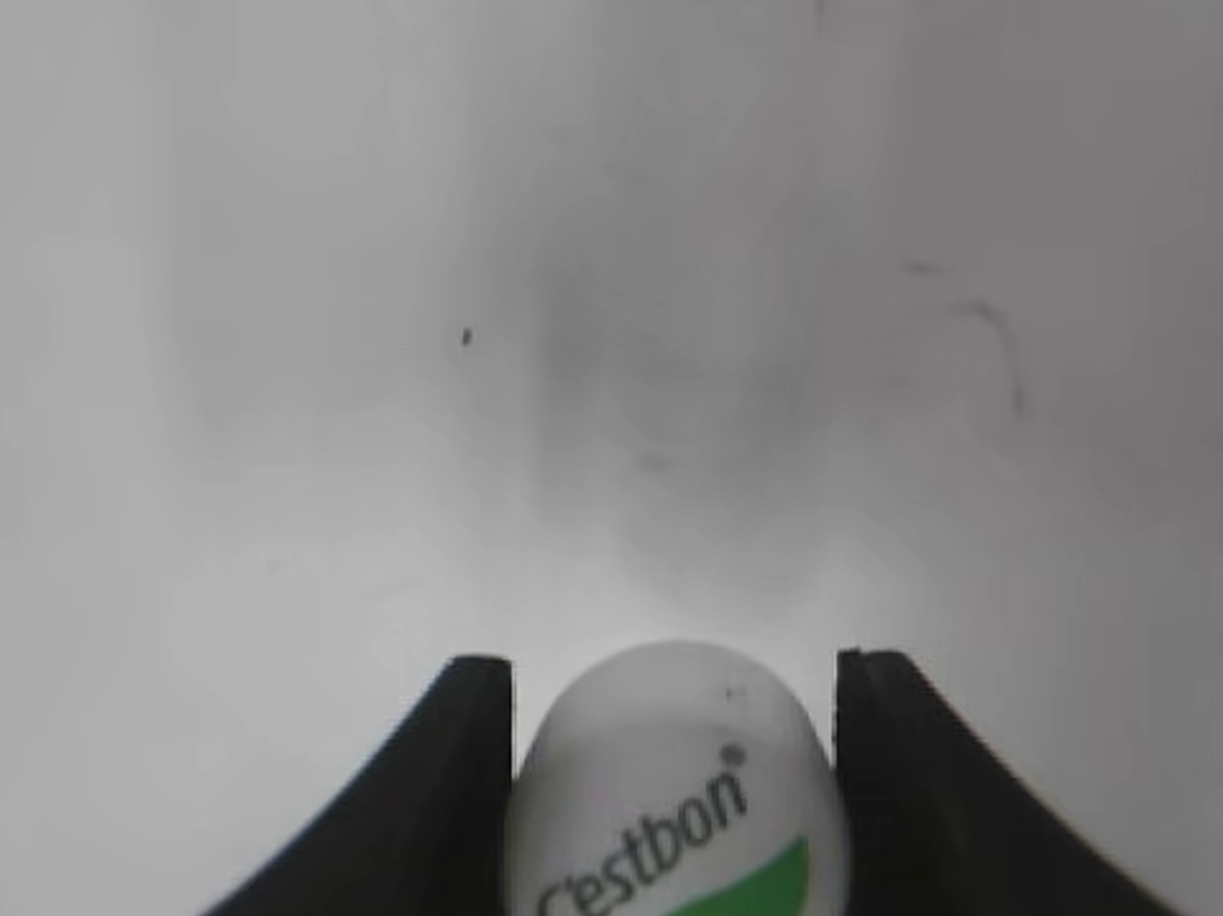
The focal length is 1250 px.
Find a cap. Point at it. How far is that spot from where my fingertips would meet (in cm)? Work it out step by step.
Where the fingertips would meet: at (679, 749), depth ≈ 12.1 cm
Cap: at (674, 873), depth ≈ 10.4 cm
Forward = object depth − fingertip depth = 10.4 − 12.1 = -1.7 cm
Right of the fingertips ≈ 0.0 cm
Down from the fingertips ≈ 0.7 cm
Distance = √(forward² + right² + down²) = √((-1.7)² + 0.0² + 0.7²) = 1.8 cm
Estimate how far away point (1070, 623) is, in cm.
14.5
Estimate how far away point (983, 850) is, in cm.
8.3
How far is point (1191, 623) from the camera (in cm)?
14.4
